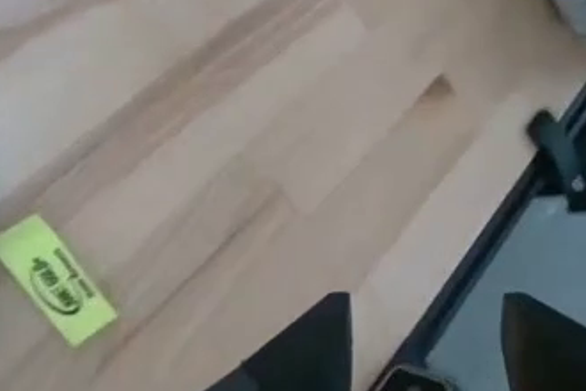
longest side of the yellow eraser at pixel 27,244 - 5cm.
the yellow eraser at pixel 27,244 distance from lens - 21cm.
